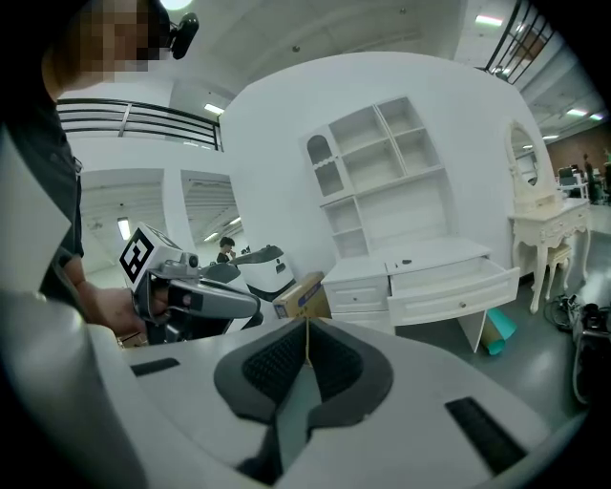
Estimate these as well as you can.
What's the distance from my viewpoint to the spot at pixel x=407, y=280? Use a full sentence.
In this image, the depth of the spot at pixel x=407, y=280 is roughly 69.7 centimeters.

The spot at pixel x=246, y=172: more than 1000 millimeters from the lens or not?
Yes.

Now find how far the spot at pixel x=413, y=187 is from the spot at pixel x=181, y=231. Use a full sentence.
A straight line from the spot at pixel x=181, y=231 to the spot at pixel x=413, y=187 would be 235.4 centimeters long.

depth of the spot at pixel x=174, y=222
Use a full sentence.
Along the camera's viewing axis, the spot at pixel x=174, y=222 is 126.2 centimeters out.

